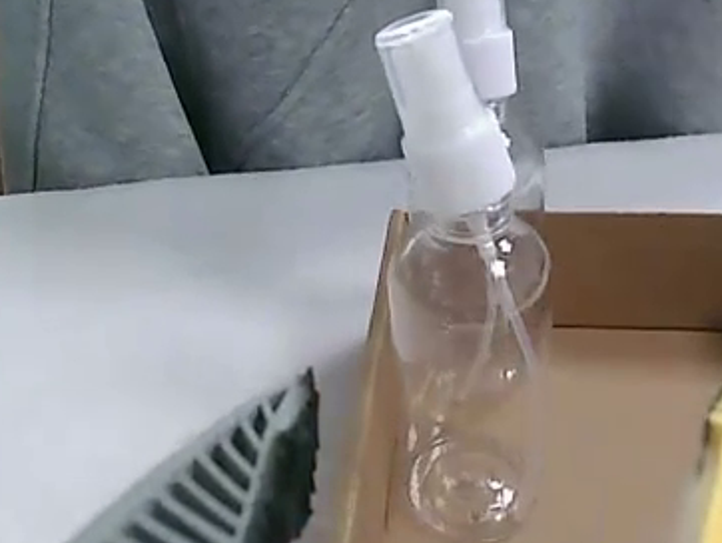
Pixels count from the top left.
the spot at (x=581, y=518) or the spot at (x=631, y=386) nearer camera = spot at (x=581, y=518)
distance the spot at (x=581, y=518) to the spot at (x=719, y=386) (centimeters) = 7.4
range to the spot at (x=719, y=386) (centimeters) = 29.9
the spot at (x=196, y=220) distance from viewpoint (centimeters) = 39.3
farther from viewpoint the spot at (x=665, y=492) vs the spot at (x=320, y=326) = spot at (x=320, y=326)
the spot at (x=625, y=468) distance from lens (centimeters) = 27.5
